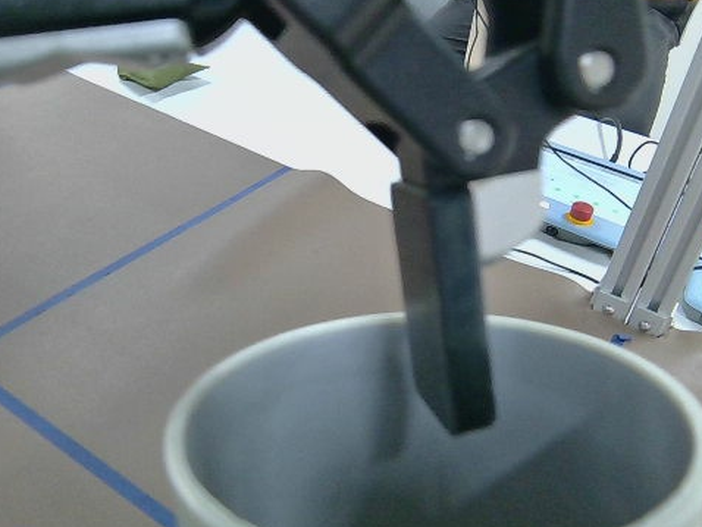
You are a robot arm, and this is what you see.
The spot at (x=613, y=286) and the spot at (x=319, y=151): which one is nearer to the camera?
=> The spot at (x=613, y=286).
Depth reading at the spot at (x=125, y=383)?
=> Approximately 51.1 centimetres.
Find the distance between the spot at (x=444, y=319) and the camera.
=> Approximately 12.4 centimetres.
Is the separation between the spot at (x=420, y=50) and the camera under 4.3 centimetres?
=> No.
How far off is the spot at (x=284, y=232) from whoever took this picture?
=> Approximately 69.3 centimetres.
